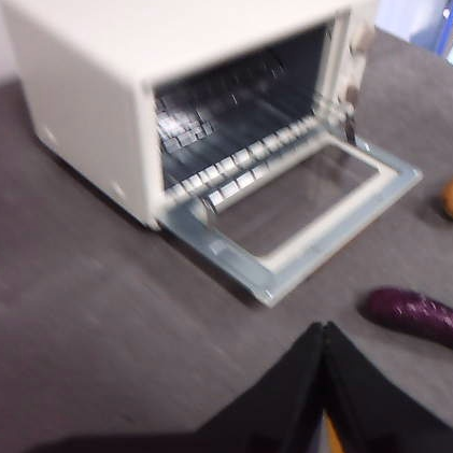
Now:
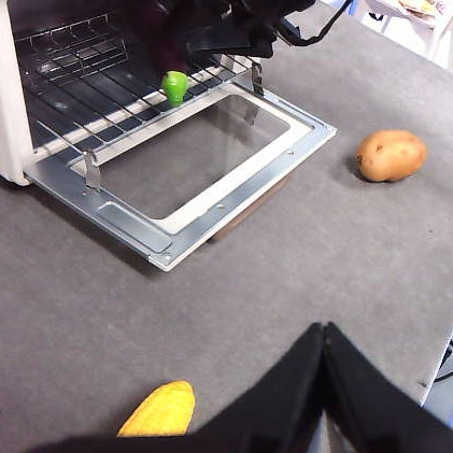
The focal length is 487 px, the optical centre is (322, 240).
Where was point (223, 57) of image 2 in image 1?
[319, 109]
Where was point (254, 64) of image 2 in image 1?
[347, 114]
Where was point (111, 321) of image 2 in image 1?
[220, 346]
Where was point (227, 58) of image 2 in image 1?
[323, 110]
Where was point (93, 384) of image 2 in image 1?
[205, 401]
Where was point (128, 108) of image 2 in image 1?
[238, 159]
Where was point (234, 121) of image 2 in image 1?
[327, 165]
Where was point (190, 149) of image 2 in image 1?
[288, 192]
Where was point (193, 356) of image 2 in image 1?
hidden
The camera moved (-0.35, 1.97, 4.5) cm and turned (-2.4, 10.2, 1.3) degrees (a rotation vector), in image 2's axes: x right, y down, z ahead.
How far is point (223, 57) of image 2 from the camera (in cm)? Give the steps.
Match in image 1: (319, 109)
Lens distortion: small
Corrected for the turn = (319, 109) rotated by (2.4, -10.2, -1.3) degrees = (227, 85)
Shift in y = 85 - 57 = 28 px
Pixels from centre = 85 - 240 = -155 px
Depth = (focal length * move down - pixels from centre * move ahead) / shift = (487 * 1.97 - (-155) * 4.5) / 28 = (959.39 - (-697.5)) / 28 = 1656.89 / 28 = 59.2 cm
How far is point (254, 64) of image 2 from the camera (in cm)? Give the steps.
Match in image 1: (347, 114)
Lens distortion: small
Corrected for the turn = (347, 114) rotated by (2.4, -10.2, -1.3) degrees = (257, 91)
Shift in y = 91 - 64 = 27 px
Pixels from centre = 91 - 240 = -149 px
Depth = (focal length * move down - pixels from centre * move ahead) / shift = (487 * 1.97 - (-149) * 4.5) / 27 = (959.39 - (-670.5)) / 27 = 1629.89 / 27 = 60.4 cm
